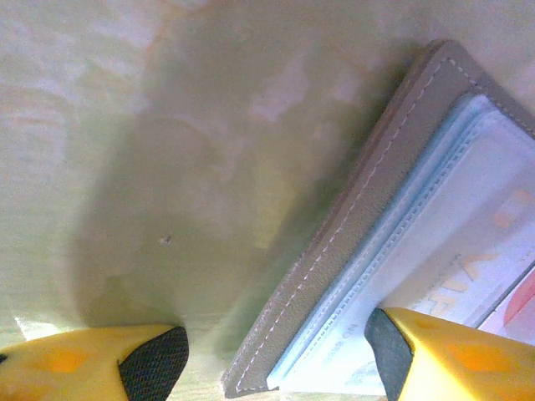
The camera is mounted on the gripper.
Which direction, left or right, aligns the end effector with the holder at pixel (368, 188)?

right

